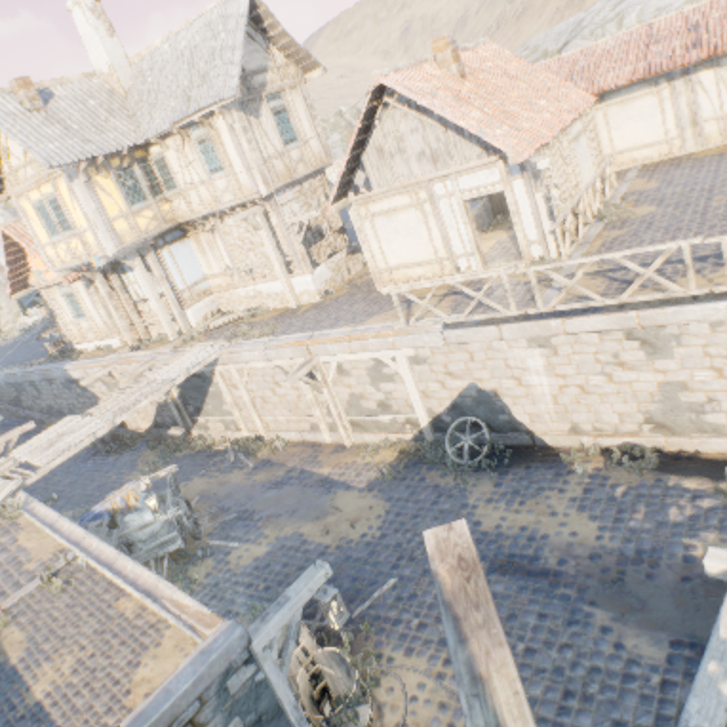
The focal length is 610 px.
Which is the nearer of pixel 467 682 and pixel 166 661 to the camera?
pixel 467 682

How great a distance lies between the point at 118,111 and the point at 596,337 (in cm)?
1795

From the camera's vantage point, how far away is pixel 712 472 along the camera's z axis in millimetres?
12168

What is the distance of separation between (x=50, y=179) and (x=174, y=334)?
6.57 m

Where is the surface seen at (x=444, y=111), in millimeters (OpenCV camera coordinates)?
(1953, -6175, 14560)

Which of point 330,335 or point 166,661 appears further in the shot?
point 330,335

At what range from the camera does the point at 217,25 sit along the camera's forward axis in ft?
61.4

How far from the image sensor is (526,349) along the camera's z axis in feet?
45.0

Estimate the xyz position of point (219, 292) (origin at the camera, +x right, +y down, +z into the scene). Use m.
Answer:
(-5.64, -2.85, 23.50)

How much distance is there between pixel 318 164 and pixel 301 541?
1322cm

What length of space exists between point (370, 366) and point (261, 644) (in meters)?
9.12

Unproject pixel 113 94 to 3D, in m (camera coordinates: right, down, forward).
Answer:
(-9.13, -9.86, 21.41)

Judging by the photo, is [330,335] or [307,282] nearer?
[330,335]

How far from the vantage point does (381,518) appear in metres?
14.5

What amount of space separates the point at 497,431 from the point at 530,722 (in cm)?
1318

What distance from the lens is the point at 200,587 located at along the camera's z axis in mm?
14537

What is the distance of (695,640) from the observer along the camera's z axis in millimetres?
9325

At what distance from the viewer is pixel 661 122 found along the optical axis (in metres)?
21.2

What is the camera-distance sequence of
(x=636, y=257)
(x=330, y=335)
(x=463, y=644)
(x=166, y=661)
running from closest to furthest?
(x=463, y=644) → (x=166, y=661) → (x=636, y=257) → (x=330, y=335)

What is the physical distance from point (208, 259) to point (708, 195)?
16656 millimetres

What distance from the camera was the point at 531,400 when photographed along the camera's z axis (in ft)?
47.0

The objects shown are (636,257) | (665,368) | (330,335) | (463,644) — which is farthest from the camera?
(330,335)

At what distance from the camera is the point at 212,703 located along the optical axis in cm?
772
